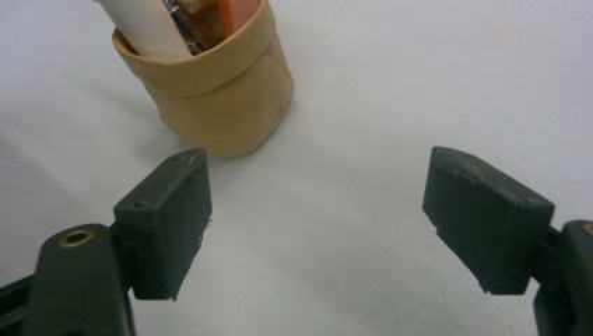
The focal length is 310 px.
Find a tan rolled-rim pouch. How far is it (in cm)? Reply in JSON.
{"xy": [221, 93], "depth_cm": 14.6}
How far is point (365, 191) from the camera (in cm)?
17.1
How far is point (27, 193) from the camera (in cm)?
19.1
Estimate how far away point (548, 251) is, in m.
0.066
